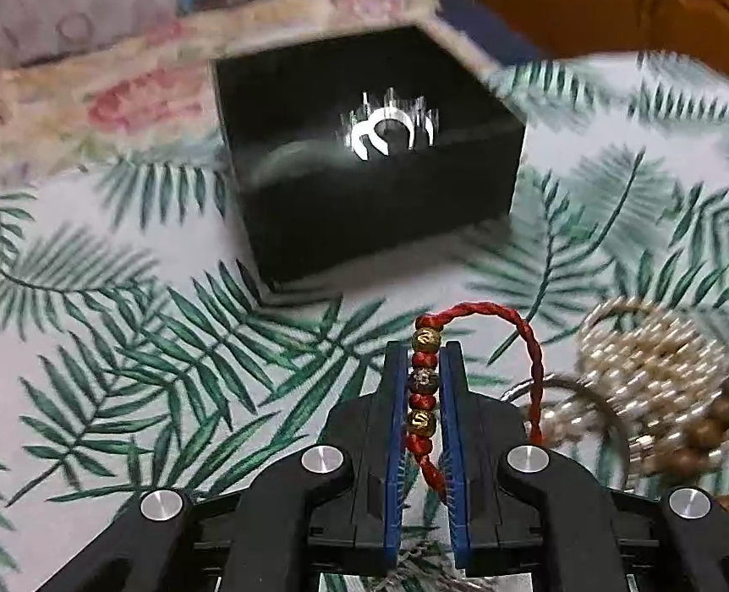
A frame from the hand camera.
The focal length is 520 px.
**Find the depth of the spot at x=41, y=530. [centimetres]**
Maybe 15.9 cm.

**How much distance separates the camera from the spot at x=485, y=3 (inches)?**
72.4 in.

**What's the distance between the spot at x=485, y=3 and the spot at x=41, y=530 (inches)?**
Around 86.4 in, point to point.

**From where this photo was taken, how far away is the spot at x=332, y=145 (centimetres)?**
Its depth is about 28.6 cm.

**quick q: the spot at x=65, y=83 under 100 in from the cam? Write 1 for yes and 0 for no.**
1

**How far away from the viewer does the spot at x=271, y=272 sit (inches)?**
Around 8.9 in.

